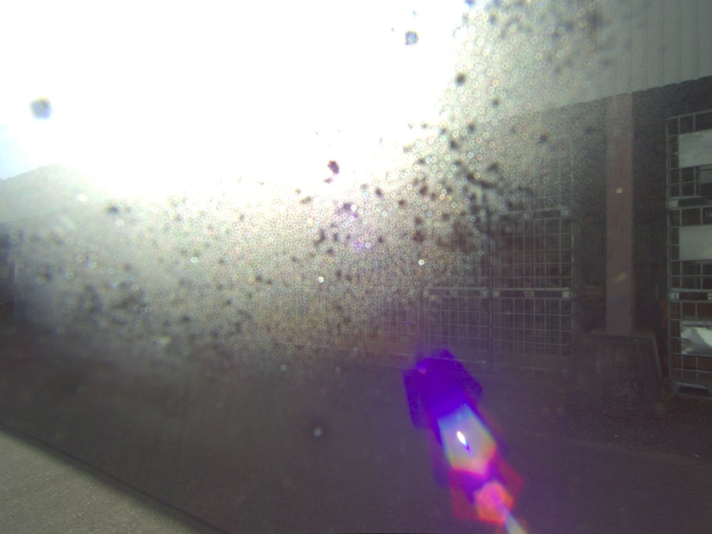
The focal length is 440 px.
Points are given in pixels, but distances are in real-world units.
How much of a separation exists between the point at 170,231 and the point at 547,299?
2697 cm

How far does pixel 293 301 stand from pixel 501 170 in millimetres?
5211

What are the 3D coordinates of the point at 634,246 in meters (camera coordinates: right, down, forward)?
(3.74, -0.27, 5.66)

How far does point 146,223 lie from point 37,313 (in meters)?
9.80

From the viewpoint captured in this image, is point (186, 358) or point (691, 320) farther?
point (186, 358)

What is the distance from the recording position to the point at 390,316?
30.8ft

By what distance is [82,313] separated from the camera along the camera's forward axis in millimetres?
17019

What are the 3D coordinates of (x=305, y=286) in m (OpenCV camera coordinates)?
(-1.22, 0.46, 10.95)

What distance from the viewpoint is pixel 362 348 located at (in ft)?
27.5

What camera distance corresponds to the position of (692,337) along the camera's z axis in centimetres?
518

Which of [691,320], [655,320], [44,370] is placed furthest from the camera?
[655,320]

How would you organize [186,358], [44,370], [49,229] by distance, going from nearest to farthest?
[44,370]
[186,358]
[49,229]

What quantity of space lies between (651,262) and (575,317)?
1347cm

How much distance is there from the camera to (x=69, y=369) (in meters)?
7.66

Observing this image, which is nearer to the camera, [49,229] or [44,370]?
[44,370]

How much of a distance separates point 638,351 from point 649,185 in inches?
462

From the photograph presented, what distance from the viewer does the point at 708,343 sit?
5071 millimetres

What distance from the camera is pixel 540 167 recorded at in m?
7.24

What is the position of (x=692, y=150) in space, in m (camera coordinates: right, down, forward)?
(4.21, -1.41, 5.25)

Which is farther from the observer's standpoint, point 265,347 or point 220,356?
point 265,347

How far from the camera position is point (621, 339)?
524 cm

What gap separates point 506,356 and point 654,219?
44.6ft

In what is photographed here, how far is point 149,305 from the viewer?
1459cm
